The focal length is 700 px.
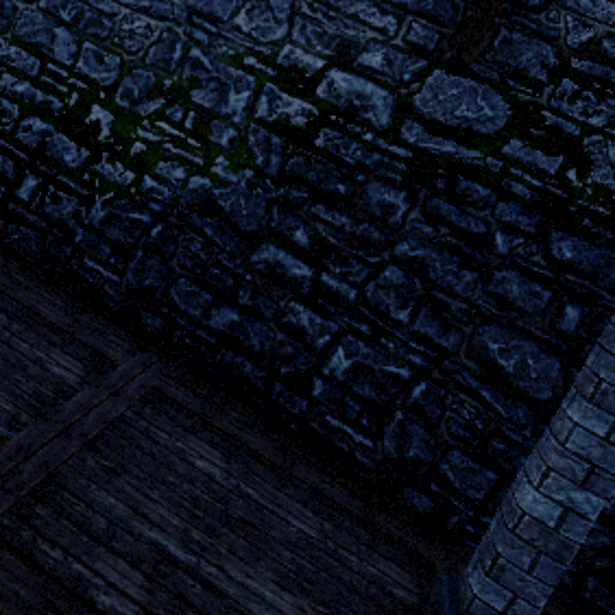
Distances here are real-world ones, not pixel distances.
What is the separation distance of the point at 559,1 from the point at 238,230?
12.3 ft

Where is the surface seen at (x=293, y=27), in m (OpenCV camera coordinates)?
(-0.13, -2.87, 6.81)

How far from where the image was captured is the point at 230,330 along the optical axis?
7.15 m

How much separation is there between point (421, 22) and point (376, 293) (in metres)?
2.67

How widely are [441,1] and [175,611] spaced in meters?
5.62

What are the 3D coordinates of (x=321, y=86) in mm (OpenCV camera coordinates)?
(145, -2255, 6889)

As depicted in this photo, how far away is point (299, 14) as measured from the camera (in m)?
6.78

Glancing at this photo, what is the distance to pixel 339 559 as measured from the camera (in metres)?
5.54

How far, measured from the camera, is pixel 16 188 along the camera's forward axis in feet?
24.5

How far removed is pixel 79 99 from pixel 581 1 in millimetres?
5110

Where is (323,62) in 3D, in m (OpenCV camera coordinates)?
(0.17, -2.49, 6.84)

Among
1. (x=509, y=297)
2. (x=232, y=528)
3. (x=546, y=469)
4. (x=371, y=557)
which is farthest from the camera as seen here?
(x=509, y=297)

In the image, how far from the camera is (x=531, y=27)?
658 centimetres

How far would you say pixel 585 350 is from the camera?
6615 mm

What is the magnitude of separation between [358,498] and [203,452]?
1.50m

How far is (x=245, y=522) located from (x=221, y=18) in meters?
4.78

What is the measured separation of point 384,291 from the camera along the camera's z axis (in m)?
6.94

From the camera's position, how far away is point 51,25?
7084mm

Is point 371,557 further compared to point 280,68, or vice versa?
point 280,68

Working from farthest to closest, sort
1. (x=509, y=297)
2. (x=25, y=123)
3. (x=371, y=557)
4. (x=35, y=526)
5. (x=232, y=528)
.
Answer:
1. (x=25, y=123)
2. (x=509, y=297)
3. (x=371, y=557)
4. (x=232, y=528)
5. (x=35, y=526)

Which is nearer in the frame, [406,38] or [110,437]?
[110,437]

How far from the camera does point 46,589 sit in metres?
3.60
